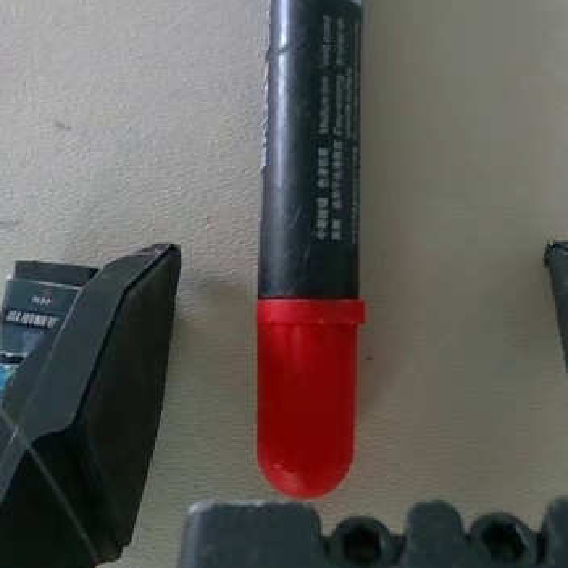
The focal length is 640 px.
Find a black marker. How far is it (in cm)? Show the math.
Location: (305, 134)
Endpoints: (262, 170), (359, 171)
Size in the image = sqrt((359 - 262)^2 + (171 - 170)^2) = 97 px
True size ≈ 1.6 cm
Distance = focal length * true size / size in the image = 640 * 1.6 / 97 = 10.6 cm
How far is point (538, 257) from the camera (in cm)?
11.4
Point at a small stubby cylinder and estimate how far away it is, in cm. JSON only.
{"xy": [23, 313], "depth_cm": 10.4}
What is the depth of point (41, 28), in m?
0.125
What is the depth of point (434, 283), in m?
0.114
